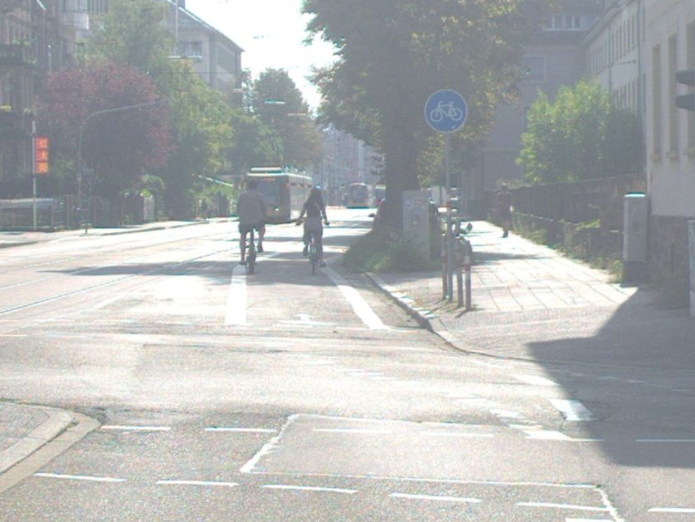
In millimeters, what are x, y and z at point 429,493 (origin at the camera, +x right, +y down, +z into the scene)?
(440, 1232, 14913)

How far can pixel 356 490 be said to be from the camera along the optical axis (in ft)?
49.5

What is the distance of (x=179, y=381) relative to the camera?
22868 millimetres

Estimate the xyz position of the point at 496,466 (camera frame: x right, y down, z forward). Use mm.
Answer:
(869, 1192, 16335)

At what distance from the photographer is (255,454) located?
662 inches

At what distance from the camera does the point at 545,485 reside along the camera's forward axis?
51.1 ft

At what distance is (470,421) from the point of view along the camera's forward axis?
1954cm

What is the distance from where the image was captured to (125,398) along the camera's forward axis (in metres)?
20.4

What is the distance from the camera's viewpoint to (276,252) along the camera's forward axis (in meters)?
53.4

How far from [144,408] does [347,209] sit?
33448 millimetres

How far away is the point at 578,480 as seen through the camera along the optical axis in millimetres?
15909

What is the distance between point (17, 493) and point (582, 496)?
3059mm

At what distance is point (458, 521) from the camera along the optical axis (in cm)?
1374

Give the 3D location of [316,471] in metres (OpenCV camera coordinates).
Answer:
(-0.17, 1.19, 15.98)
